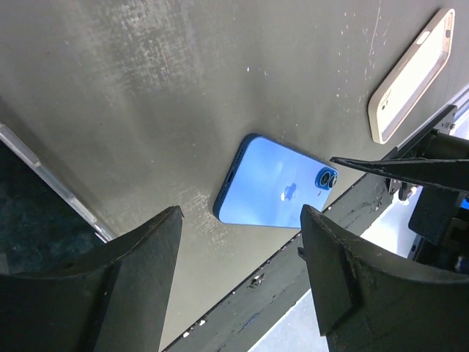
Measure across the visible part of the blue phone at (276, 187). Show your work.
True span ≈ 6.9 cm
Edges: (260, 225), (293, 151)
Span in the image = √((293 - 260)² + (225 - 151)²) = 81 px
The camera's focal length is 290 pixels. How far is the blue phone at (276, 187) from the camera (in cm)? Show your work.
Depth = focal length · true span / span in the image = 290 · 6.9 / 81 = 24.7 cm
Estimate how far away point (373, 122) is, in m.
0.307
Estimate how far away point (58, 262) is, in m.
0.142
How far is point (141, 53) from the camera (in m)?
0.136
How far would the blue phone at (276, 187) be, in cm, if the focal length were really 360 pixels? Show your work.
Depth = focal length · true span / span in the image = 360 · 6.9 / 81 = 30.7 cm
